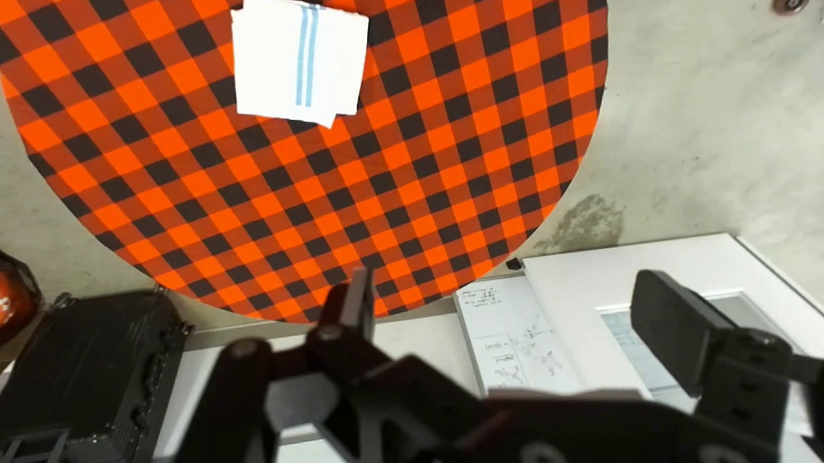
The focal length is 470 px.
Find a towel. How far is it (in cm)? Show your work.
Pixel: (299, 39)
Edges: (234, 52), (362, 71)
Apparent size = sqrt((362 - 234)^2 + (71 - 52)^2) = 129 px
Real size ≈ 18.0 cm
Depth = focal length * real size / apparent size = 470 * 18.0 / 129 = 65.6 cm
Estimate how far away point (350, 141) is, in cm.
77.2
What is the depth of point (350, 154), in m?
0.786
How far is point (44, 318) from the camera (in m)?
1.657
